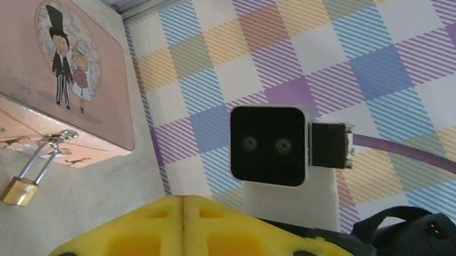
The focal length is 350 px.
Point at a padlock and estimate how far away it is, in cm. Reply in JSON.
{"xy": [21, 188], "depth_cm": 34.4}
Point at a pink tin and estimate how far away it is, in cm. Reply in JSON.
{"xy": [13, 67], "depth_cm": 30.2}
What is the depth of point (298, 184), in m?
0.172
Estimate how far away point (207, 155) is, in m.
0.757
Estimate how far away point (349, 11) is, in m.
0.706
